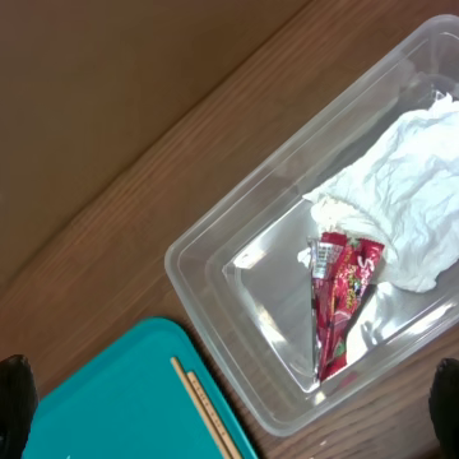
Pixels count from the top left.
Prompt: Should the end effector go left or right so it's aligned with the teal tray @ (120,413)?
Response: My answer: left.

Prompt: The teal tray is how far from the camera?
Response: 0.482 metres, roughly.

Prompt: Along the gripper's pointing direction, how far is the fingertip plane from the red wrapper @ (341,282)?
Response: 0.238 metres in the pointing direction.

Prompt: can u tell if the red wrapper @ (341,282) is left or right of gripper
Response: My answer: right.

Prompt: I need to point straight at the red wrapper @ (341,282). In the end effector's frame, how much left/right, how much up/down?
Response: Move the gripper 0.094 metres right and 0.122 metres down.

